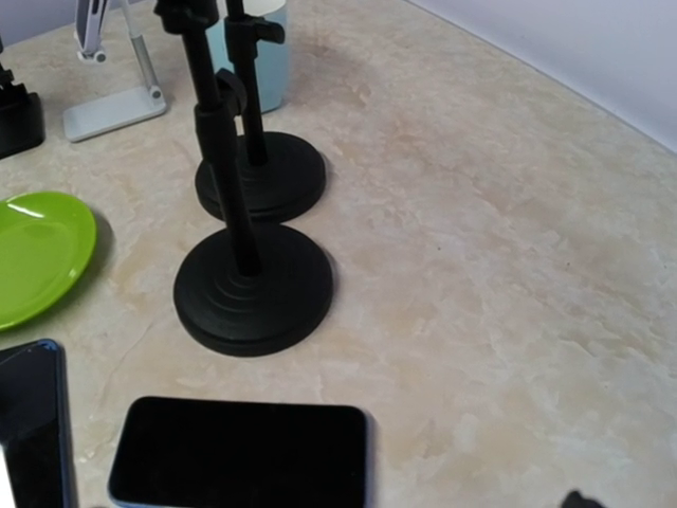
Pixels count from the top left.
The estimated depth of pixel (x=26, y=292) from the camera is 38.0 cm.
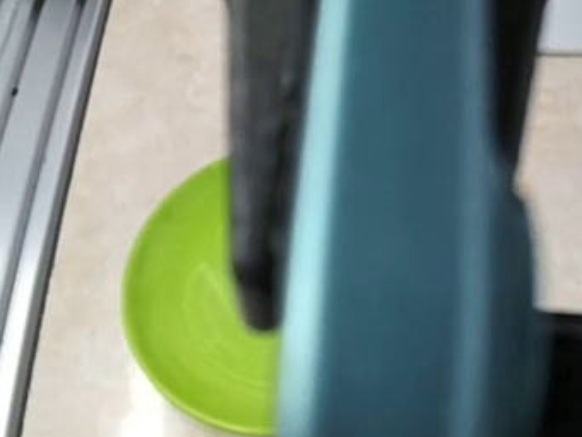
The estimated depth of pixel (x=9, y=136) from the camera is 48.7 cm.
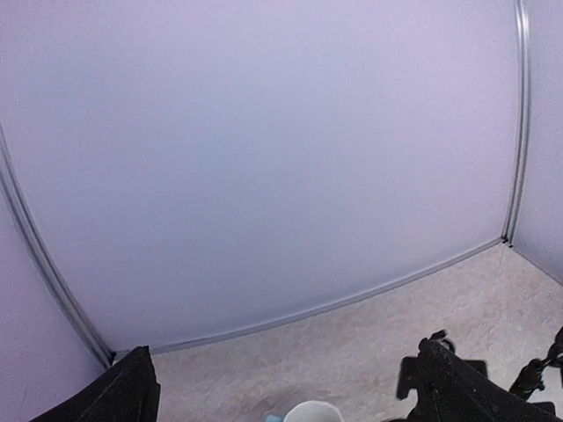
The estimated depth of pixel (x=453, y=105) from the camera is 59.3 cm.
